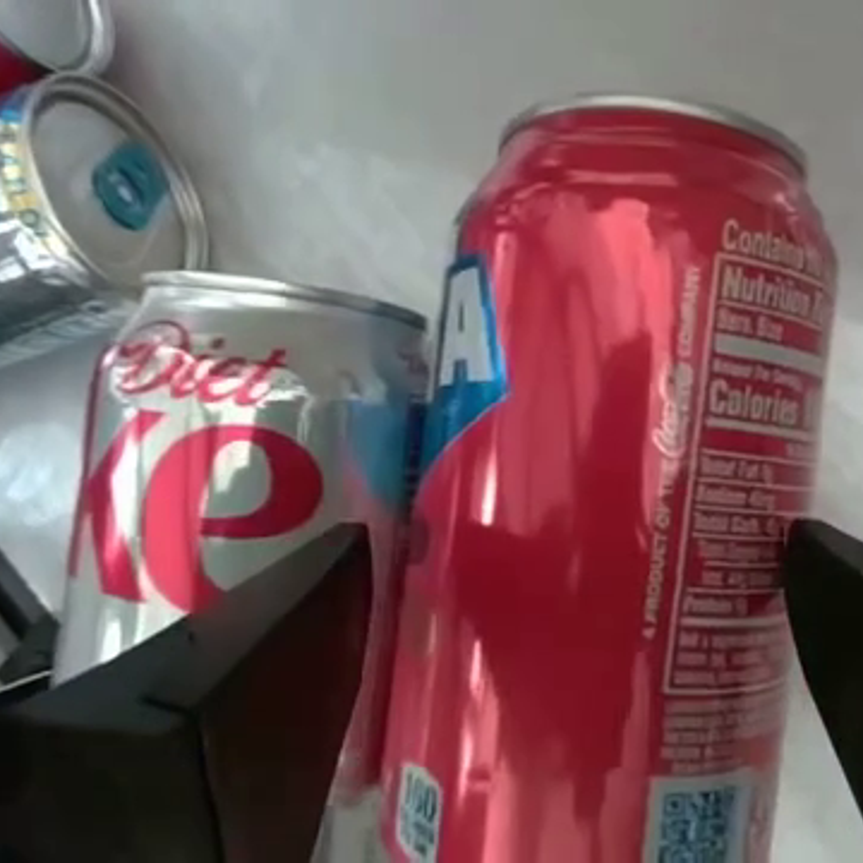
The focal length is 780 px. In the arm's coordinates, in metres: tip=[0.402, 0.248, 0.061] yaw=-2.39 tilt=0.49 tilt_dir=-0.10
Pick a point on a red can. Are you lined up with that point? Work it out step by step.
Red can: at (624, 480)
Where the gripper would land: (590, 562)
Offset right in the picture ~ 0.007 m
Offset up in the picture ~ 0.013 m
Picture right, in the arm's axes = (cos(yaw), sin(yaw)) = (cos(-2.39), sin(-2.39)) = (-0.731, -0.683)
Picture up, in the arm's axes = (-sin(yaw), cos(yaw)) = (0.683, -0.731)
Move = offset right * picture right + offset up * picture up = 0.007 * (-0.731, -0.683) + 0.013 * (0.683, -0.731) = (0.004, -0.014) m
New position = tip + move = (0.402, 0.248) + (0.004, -0.014) = (0.406, 0.234) m
Distance to move = sqrt(0.004**2 + (-0.014)**2) = 0.015 m
Lined up (within 0.02 m)? 0.015 < 0.02, so yes
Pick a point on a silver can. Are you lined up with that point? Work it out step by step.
Silver can: at (238, 480)
Where the gripper would land: (590, 562)
Offset right in the picture ~ -0.054 m
Offset up in the picture ~ 0.011 m
Picture right, in the arm's axes = (cos(yaw), sin(yaw)) = (cos(-2.39), sin(-2.39)) = (-0.731, -0.683)
Picture up, in the arm's axes = (-sin(yaw), cos(yaw)) = (0.683, -0.731)
Move = offset right * picture right + offset up * picture up = -0.054 * (-0.731, -0.683) + 0.011 * (0.683, -0.731) = (0.047, 0.029) m
New position = tip + move = (0.402, 0.248) + (0.047, 0.029) = (0.449, 0.277) m
Distance to move = sqrt(0.047**2 + 0.029**2) = 0.055 m
Lined up (within 0.02 m)? 0.055 >= 0.02, so no
